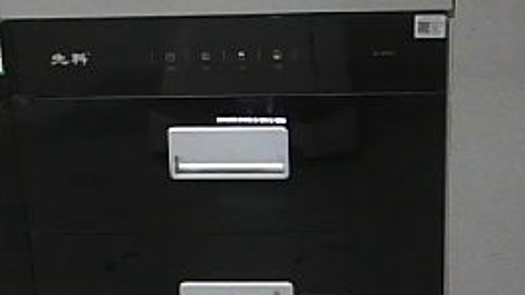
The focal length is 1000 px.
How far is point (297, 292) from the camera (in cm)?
142.8
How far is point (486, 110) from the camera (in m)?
1.307
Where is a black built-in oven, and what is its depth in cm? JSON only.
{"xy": [215, 160], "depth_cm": 136.3}
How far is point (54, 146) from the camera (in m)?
1.371
